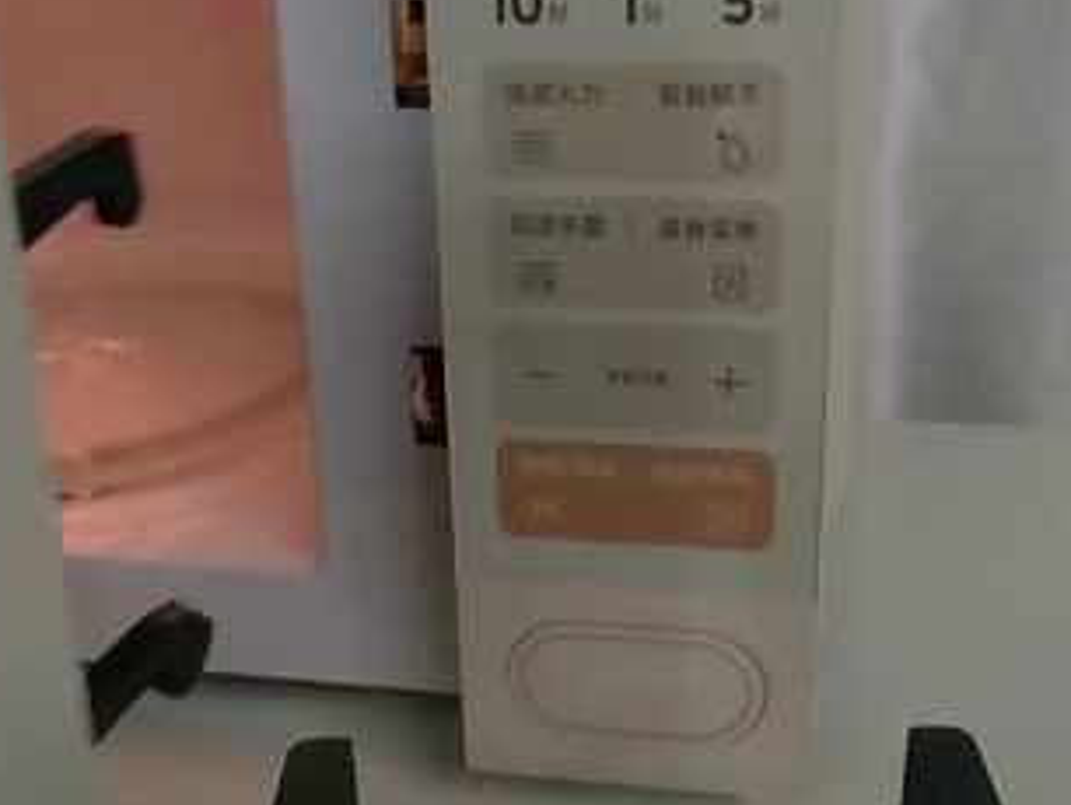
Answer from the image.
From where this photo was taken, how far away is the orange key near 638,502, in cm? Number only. 29.1
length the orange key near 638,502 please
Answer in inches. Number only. 2.3
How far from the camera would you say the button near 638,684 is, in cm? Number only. 30.7
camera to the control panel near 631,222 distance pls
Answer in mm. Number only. 272
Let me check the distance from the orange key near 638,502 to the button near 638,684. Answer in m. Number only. 0.045
